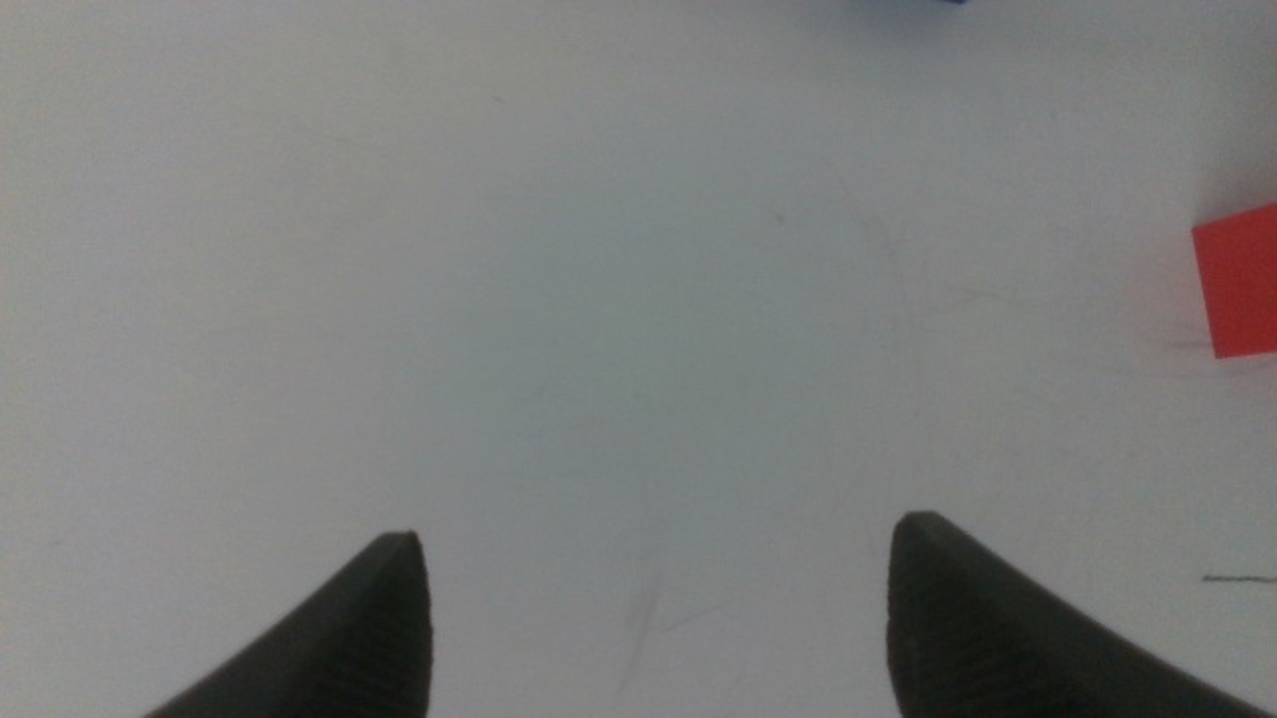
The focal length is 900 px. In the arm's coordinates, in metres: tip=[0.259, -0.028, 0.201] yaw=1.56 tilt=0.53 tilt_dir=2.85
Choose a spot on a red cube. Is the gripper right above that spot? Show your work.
Red cube: at (1234, 242)
Going straight down, the gripper lands at: (575, 523)
Offset right in the image ≈ 0.242 m
Offset up in the image ≈ 0.089 m
Image right, in the arm's axes = (cos(yaw), sin(yaw)) = (cos(1.56), sin(1.56)) = (0.011, 1.000)
Image up, in the arm's axes = (-sin(yaw), cos(yaw)) = (-1.000, 0.011)
Move = offset right · image right + offset up · image up = 0.242 · (0.011, 1.000) + 0.089 · (-1.000, 0.011) = (-0.086, 0.243) m
Goal = tip + move = (0.259, -0.028) + (-0.086, 0.243) = (0.173, 0.215) m
Distance to move = √((-0.086)² + 0.243²) = 0.258 m
Lined up (within 0.02 m)? 0.258 ≥ 0.02, so no
